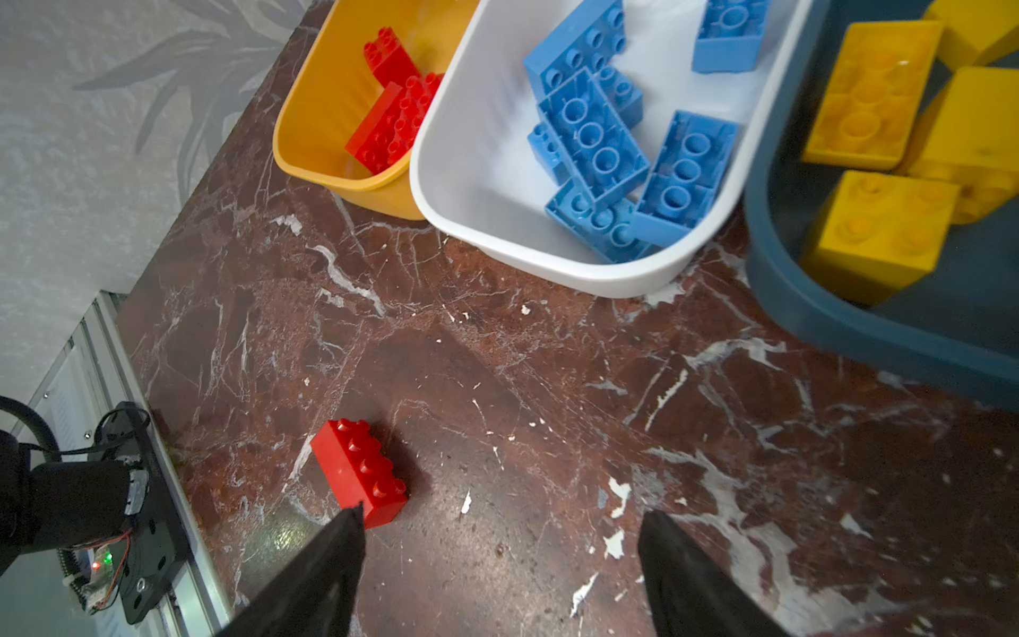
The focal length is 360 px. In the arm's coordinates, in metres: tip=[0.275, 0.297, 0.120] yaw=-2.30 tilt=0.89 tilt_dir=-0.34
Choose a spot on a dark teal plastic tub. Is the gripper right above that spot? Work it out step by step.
Dark teal plastic tub: at (799, 308)
Going straight down, the gripper lands at: (579, 489)
Error right in the image ≈ 0.092 m
Error up in the image ≈ 0.061 m
Image right, in the arm's axes = (cos(yaw), sin(yaw)) = (cos(-2.30), sin(-2.30)) = (-0.666, -0.746)
Image up, in the arm's axes = (-sin(yaw), cos(yaw)) = (0.746, -0.666)
Move = error right * image right + error up * image up = 0.092 * (-0.666, -0.746) + 0.061 * (0.746, -0.666) = (-0.016, -0.109) m
Goal = tip + move = (0.275, 0.297) + (-0.016, -0.109) = (0.259, 0.188) m
Distance to move = sqrt((-0.016)^2 + (-0.109)^2) = 0.110 m
Lined up (within 0.02 m)? 0.110 >= 0.02, so no
